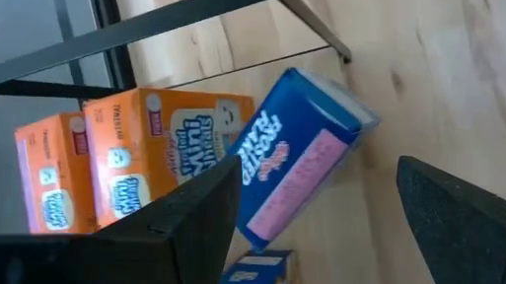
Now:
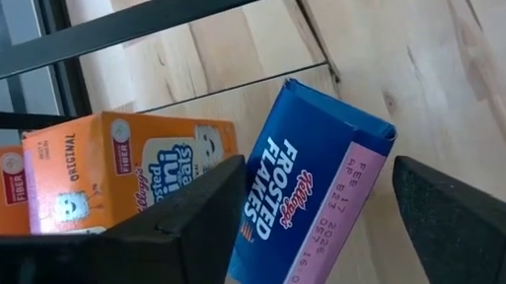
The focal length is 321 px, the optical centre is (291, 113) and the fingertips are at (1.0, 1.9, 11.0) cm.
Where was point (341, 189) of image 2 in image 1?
[308, 162]
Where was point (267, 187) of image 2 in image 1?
[253, 148]
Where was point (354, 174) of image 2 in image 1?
[320, 153]
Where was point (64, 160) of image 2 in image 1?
[113, 123]
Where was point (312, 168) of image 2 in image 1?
[290, 140]
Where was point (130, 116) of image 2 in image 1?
[161, 91]
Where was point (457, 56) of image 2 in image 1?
[464, 39]
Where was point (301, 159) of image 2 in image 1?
[284, 132]
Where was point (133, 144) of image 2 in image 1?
[164, 113]
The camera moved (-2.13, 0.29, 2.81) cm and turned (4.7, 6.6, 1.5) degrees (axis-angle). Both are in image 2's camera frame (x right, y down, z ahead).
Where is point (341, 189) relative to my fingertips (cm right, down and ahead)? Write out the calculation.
Same point in image 1: (308, 162)
Lens distortion: small
Corrected for the turn = (308, 162) rotated by (-4.7, -6.6, -1.5) degrees = (273, 189)
Disparity in x = 273 - 341 = -68 px
Pixels from centre = 273 - 291 = -18 px
Depth = (focal length · move right - pixels from centre · move ahead) / disparity = (321 · (-2.13) - (-18) · 2.81) / (-68) = (-683.73 - (-50.58)) / (-68) = -633.15 / (-68) = 9.3 cm
Right of the camera = (x - centre x) · depth / focal length = (341 - 291) · 9.3 / 321 = 1.4 cm
Down from the camera = (y - centre y) · depth / focal length = (189 - 113) · 9.3 / 321 = 2.2 cm
From the fingertips = (right, down, depth) - fingertips = (1.4, 2.2, 9.3) - (1.0, 1.9, 11.0) = (0.4, 0.3, -1.7) cm
Would closing now pinch that exact spot? yes
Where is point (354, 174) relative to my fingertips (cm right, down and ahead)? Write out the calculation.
Same point in image 1: (320, 153)
Lens distortion: small
Corrected for the turn = (320, 153) rotated by (-4.7, -6.6, -1.5) degrees = (284, 180)
Disparity in x = 284 - 354 = -70 px
Pixels from centre = 284 - 291 = -7 px
Depth = (focal length · move right - pixels from centre · move ahead) / disparity = (321 · (-2.13) - (-7) · 2.81) / (-70) = (-683.73 - (-19.67)) / (-70) = -664.06 / (-70) = 9.5 cm
Right of the camera = (x - centre x) · depth / focal length = (354 - 291) · 9.5 / 321 = 1.9 cm
Down from the camera = (y - centre y) · depth / focal length = (174 - 113) · 9.5 / 321 = 1.8 cm
From the fingertips = (right, down, depth) - fingertips = (1.9, 1.8, 9.5) - (1.0, 1.9, 11.0) = (0.9, -0.1, -1.5) cm
Would closing now pinch that exact spot? yes
